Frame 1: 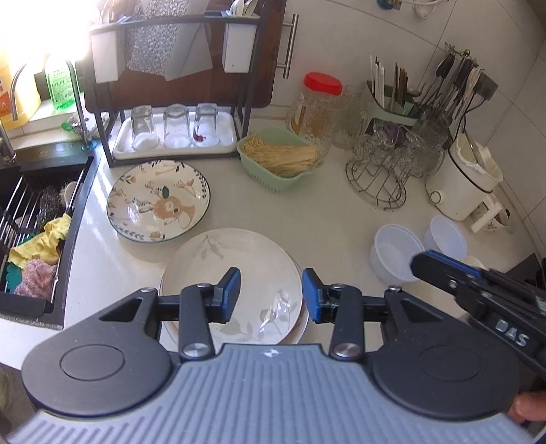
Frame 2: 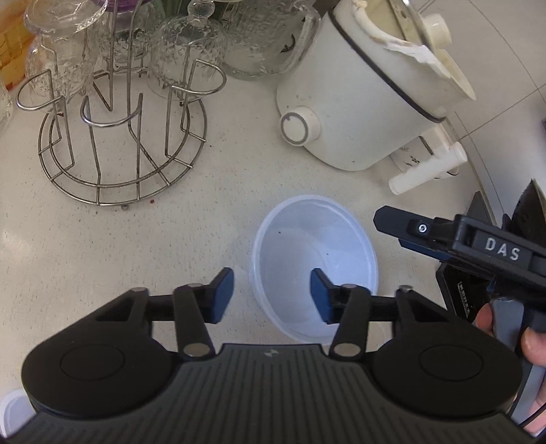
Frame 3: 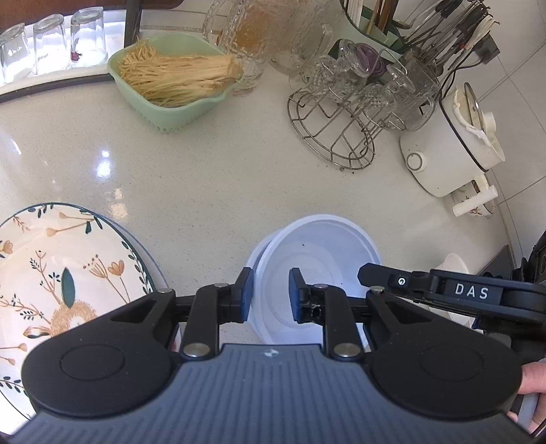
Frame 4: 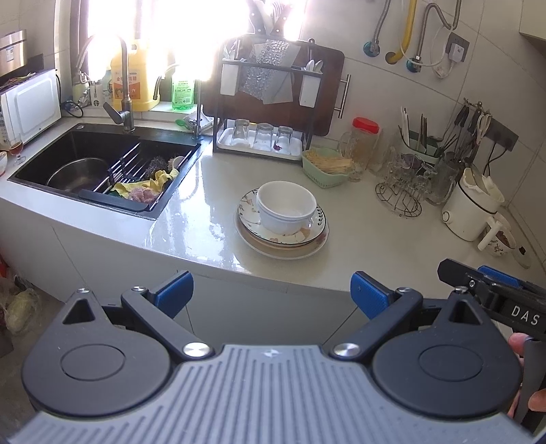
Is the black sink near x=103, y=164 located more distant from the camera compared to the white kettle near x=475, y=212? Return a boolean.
True
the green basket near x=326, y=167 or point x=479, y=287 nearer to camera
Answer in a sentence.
In this photo, of the green basket near x=326, y=167 and point x=479, y=287, the one closer to the camera is point x=479, y=287.
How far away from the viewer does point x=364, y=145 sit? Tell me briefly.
The z-distance from the camera to point x=364, y=145 is 29.3 inches.
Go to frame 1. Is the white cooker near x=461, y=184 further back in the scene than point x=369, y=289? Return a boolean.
True
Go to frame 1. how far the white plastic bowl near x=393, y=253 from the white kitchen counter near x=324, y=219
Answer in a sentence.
The white plastic bowl near x=393, y=253 and the white kitchen counter near x=324, y=219 are 6.0 inches apart.
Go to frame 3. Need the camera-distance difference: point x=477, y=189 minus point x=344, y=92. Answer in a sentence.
Point x=477, y=189 is farther from the camera than point x=344, y=92 by 2.2 inches.
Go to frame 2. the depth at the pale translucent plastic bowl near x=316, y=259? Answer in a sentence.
The distance between the lens and the pale translucent plastic bowl near x=316, y=259 is 9.4 inches.
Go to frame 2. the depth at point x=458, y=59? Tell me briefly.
The camera is separated from point x=458, y=59 by 19.8 inches.
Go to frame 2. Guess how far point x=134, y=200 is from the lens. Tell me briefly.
From the lens, point x=134, y=200 is about 7.0 inches away.
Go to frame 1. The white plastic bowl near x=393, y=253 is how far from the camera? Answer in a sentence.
The estimated depth of the white plastic bowl near x=393, y=253 from the camera is 17.8 inches.
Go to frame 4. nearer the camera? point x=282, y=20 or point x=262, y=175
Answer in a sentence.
Of the two, point x=282, y=20 and point x=262, y=175, the one nearest the camera is point x=282, y=20.
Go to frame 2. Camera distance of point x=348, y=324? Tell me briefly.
Looking through the camera, point x=348, y=324 is about 2.9 inches away.
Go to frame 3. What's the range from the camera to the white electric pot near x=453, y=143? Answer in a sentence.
Measured from the camera, the white electric pot near x=453, y=143 is 13.6 inches away.
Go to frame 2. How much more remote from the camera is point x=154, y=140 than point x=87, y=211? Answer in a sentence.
With point x=87, y=211 set to zero depth, point x=154, y=140 sits at 1.6 inches.
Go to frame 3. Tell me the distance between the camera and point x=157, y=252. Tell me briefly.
Measured from the camera, point x=157, y=252 is 8.4 inches away.
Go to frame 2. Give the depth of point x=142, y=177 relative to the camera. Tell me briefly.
The camera sees point x=142, y=177 at a depth of 7.2 inches.
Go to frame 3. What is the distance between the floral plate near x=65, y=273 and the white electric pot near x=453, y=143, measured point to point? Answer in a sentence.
The 3D distance between the floral plate near x=65, y=273 and the white electric pot near x=453, y=143 comes to 21.1 inches.
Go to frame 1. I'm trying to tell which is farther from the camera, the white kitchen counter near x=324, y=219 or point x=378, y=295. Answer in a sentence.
Of the white kitchen counter near x=324, y=219 and point x=378, y=295, the one farther from the camera is the white kitchen counter near x=324, y=219.
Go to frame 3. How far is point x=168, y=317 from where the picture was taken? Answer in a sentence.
Relative to the camera, point x=168, y=317 sits at a depth of 3.2 inches.
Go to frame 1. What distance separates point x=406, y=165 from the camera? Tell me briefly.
The z-distance from the camera to point x=406, y=165 is 21.1 inches.
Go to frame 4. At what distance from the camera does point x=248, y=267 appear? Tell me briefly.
The distance from the camera to point x=248, y=267 is 18.3 inches.
